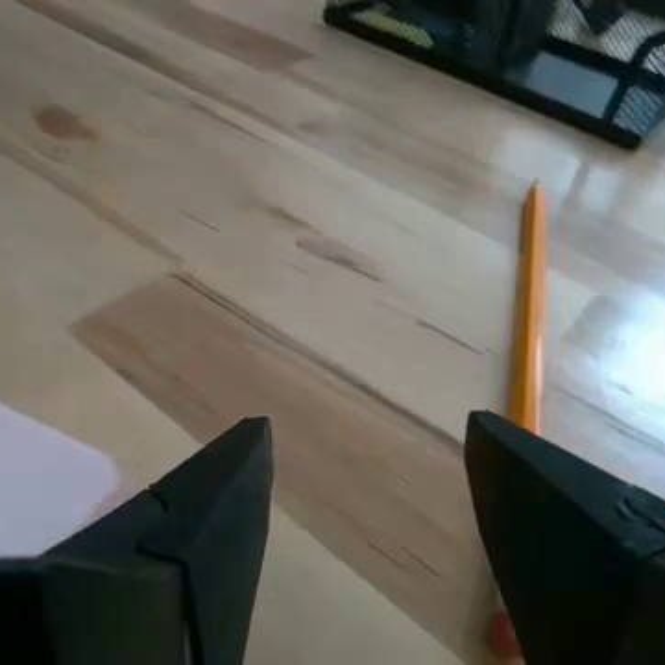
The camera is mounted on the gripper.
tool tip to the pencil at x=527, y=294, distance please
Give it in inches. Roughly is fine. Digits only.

4

